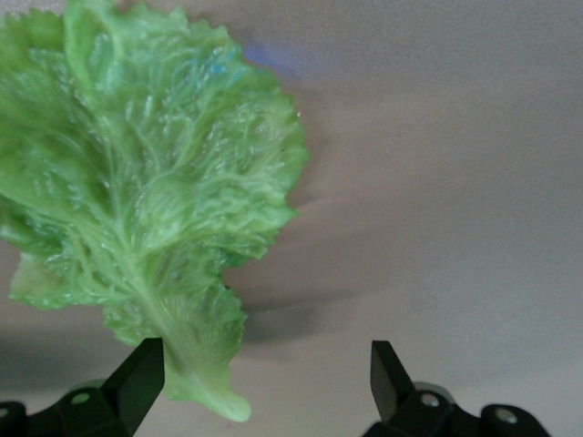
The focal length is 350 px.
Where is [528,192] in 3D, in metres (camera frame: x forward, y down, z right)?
(0.157, -0.012, 0.106)

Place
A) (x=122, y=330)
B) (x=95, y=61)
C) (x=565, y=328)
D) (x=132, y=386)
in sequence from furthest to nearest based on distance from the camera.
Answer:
(x=565, y=328)
(x=122, y=330)
(x=132, y=386)
(x=95, y=61)

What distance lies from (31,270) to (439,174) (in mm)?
172

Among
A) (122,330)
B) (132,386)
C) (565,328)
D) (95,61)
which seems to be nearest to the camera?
(95,61)

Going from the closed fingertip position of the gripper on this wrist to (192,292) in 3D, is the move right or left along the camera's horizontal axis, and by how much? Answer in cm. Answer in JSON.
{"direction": "left", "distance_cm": 3.1}

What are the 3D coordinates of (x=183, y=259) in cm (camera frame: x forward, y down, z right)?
(13.6, 1.5, -4.2)

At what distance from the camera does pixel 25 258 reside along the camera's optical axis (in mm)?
142

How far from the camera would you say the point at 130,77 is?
10.2 centimetres

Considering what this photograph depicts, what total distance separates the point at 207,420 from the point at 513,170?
0.718 feet

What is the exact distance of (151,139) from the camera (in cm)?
11.0

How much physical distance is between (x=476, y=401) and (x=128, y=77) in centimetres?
27.8

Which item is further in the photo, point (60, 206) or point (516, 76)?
point (516, 76)

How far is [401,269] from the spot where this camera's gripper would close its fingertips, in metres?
0.073

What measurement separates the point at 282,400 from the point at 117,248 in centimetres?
14.9

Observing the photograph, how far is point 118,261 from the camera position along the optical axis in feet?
0.401

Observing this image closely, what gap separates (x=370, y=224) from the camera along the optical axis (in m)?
0.157

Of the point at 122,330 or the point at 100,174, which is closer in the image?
the point at 100,174

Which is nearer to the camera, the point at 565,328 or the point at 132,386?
the point at 132,386

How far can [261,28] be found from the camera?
11.3cm

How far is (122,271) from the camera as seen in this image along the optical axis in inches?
4.92

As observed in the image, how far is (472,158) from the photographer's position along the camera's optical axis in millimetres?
145

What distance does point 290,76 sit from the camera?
0.121 meters

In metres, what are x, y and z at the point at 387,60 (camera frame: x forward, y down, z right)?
(0.122, -0.056, 0.033)

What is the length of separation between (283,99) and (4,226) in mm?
116

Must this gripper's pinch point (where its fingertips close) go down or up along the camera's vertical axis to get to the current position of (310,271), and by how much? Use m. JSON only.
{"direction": "up", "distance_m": 0.035}

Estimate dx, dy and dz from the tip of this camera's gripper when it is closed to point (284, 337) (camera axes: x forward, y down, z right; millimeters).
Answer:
(24, 3, 6)
